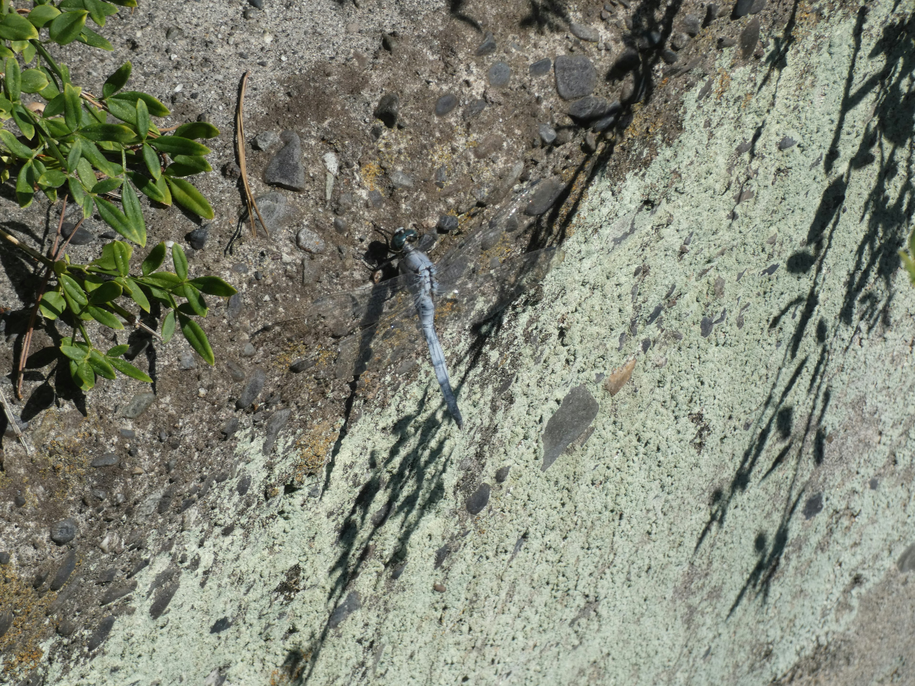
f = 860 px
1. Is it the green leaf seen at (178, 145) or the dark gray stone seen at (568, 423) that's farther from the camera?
The dark gray stone
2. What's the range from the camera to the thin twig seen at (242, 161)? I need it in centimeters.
20.5 cm
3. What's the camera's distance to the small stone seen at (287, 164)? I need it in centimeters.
21.0 cm
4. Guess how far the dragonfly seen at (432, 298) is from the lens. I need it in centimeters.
23.1 cm
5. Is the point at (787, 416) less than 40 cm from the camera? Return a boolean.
True
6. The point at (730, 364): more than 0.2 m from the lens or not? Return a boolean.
True
